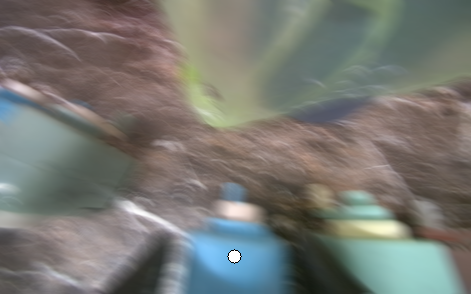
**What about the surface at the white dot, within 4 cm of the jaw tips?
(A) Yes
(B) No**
(A) Yes

